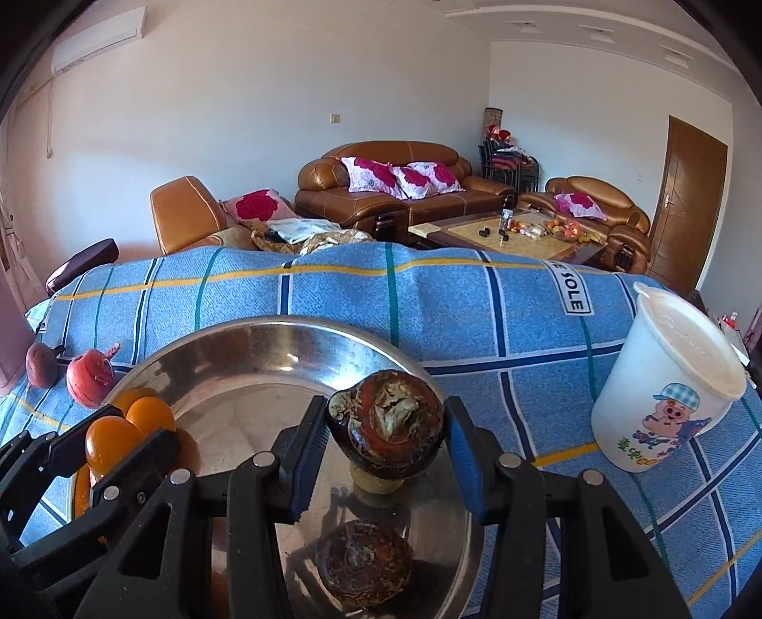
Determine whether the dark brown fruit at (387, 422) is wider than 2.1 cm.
yes
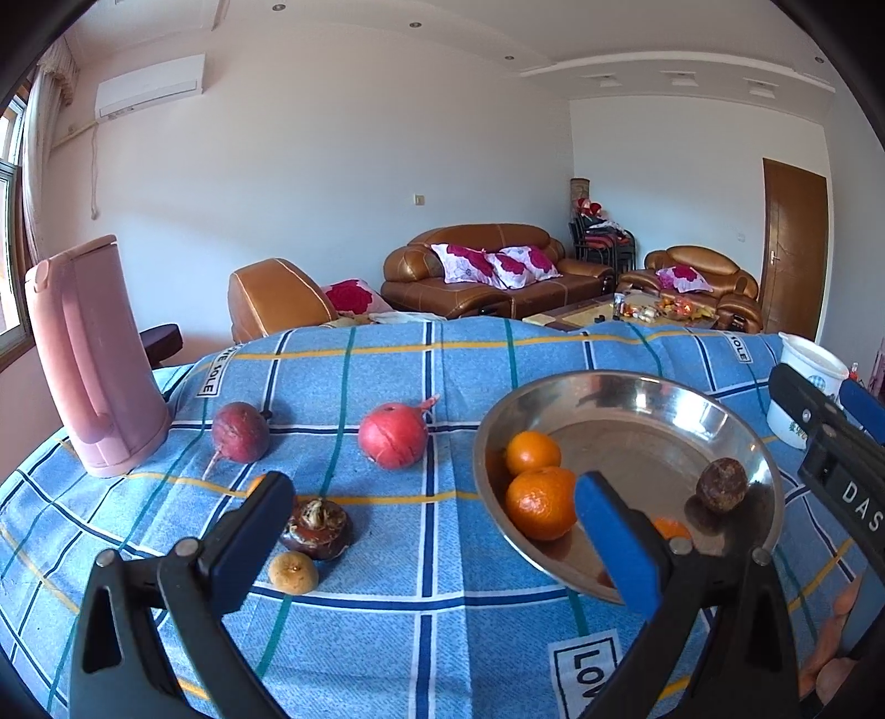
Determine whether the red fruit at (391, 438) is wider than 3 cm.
yes
